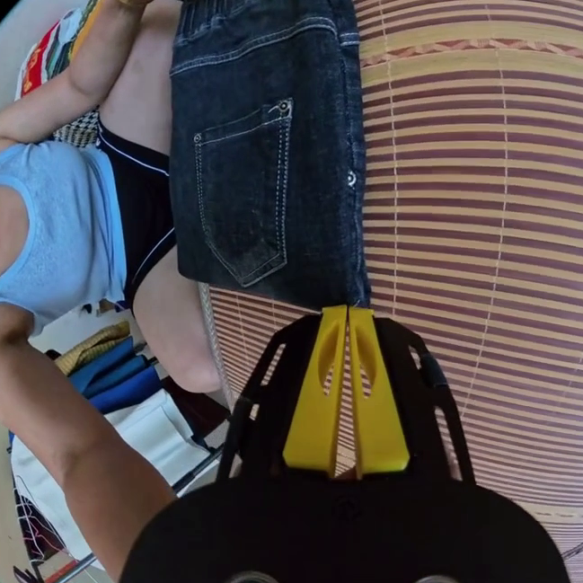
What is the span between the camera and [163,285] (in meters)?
0.712

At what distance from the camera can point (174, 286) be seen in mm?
696

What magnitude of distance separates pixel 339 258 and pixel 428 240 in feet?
0.304

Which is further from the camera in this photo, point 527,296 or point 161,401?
point 161,401

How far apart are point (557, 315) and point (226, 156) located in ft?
1.419

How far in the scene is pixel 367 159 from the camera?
0.241 meters

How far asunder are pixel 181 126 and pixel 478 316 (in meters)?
0.525

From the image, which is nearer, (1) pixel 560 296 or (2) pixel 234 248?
(1) pixel 560 296

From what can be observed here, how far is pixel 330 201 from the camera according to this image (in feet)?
0.747

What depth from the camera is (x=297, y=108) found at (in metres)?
0.224

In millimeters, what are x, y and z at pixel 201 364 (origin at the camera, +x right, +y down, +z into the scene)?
(-262, 199, 688)

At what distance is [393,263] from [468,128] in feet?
0.519

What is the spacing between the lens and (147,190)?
739 mm

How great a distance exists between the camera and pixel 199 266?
47.1 centimetres

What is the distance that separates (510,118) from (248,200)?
0.296 meters

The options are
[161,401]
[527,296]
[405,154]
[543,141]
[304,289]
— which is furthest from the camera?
[161,401]

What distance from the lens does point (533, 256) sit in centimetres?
15.2

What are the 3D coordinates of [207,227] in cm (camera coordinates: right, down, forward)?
(-13.6, -10.2, 39.8)

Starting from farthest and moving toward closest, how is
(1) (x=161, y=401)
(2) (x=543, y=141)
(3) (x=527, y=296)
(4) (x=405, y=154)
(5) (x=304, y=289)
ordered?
(1) (x=161, y=401) > (5) (x=304, y=289) > (4) (x=405, y=154) > (3) (x=527, y=296) > (2) (x=543, y=141)

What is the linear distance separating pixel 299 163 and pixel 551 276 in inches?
10.43

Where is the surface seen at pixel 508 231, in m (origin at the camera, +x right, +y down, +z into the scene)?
(0.186, -0.059, 0.163)

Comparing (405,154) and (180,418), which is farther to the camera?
(180,418)

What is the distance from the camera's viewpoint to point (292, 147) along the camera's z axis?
0.243m
